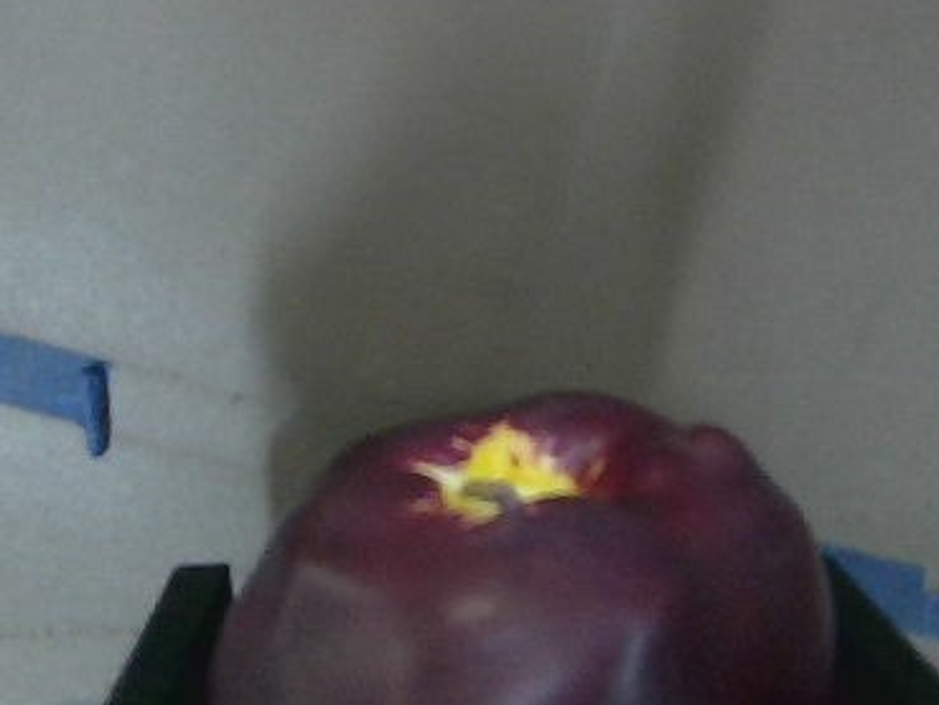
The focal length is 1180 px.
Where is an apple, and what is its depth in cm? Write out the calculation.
Position in the image: (556, 589)
Endpoints: (240, 593), (828, 593)
Apparent span = 828 - 240 = 588 px
Real span: about 7.0 cm
Depth = focal length * real span / apparent span = 1180 * 7.0 / 588 = 14.0 cm
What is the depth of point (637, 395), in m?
0.151
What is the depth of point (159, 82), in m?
0.144
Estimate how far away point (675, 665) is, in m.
0.130
